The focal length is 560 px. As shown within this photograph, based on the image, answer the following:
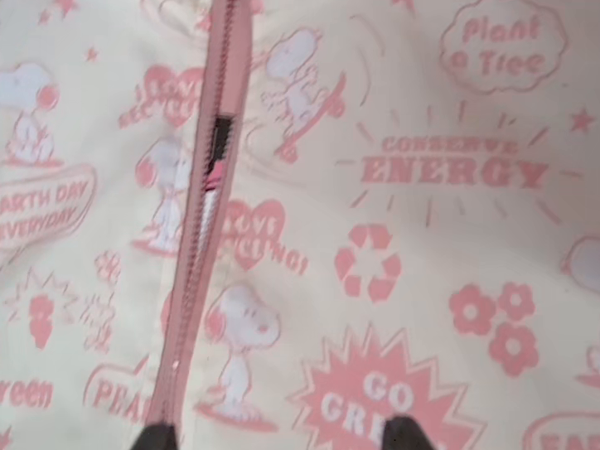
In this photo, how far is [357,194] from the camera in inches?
9.40

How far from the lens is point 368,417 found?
8.95 inches

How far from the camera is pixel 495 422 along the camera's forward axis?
215mm

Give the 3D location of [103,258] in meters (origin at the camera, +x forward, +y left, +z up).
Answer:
(0.268, 0.095, -0.014)

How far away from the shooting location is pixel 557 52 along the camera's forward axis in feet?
0.718

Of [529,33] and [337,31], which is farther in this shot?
[337,31]

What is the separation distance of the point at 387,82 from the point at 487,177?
0.183 feet

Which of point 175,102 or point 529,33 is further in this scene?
point 175,102

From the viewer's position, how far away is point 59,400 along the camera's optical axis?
0.270 m

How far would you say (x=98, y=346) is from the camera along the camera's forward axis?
267 millimetres

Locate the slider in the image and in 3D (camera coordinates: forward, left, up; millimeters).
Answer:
[220,146], at (267, 39, 37)

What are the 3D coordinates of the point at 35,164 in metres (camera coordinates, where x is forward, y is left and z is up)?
(0.284, 0.139, 0.031)

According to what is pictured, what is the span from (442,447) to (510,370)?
0.118 ft

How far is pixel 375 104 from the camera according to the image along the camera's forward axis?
9.45 inches

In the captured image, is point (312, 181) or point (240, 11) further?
point (240, 11)

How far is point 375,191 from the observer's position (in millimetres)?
237

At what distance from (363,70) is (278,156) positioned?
5.2 centimetres

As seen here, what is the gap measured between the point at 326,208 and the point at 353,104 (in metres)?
0.045
